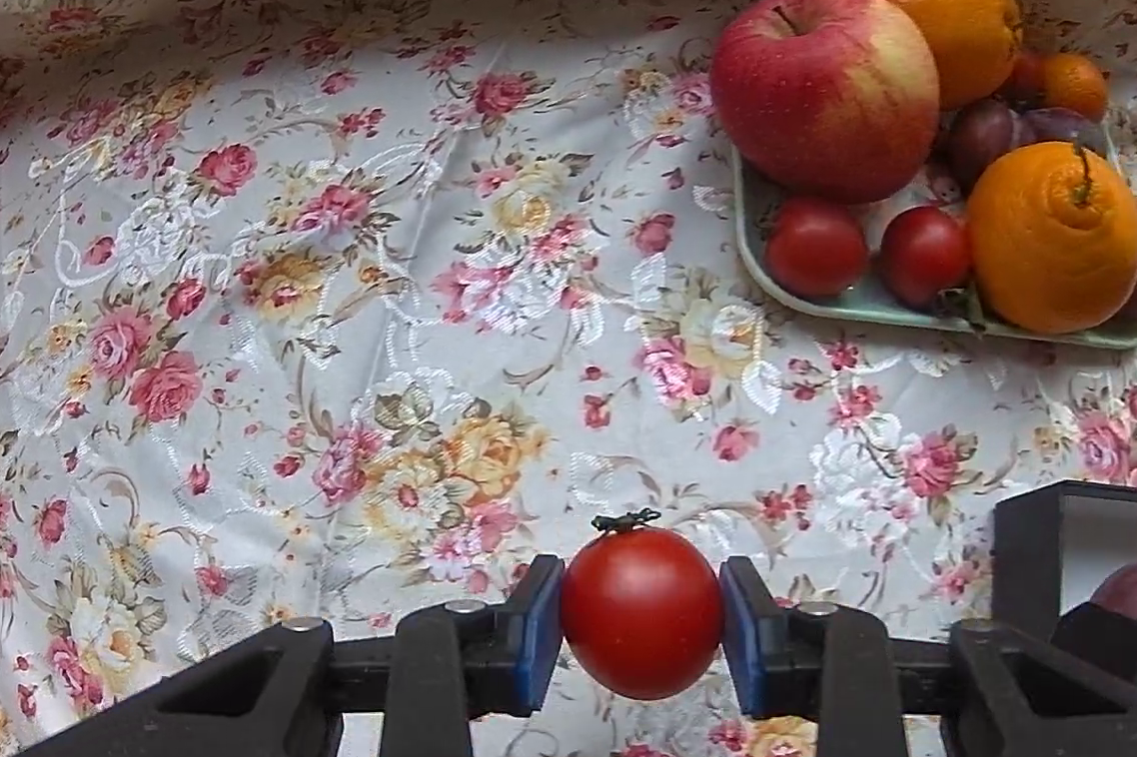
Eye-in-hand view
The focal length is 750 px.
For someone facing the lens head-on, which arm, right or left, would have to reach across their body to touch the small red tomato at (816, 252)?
right
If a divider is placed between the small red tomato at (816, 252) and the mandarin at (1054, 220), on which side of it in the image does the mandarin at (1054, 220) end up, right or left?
right
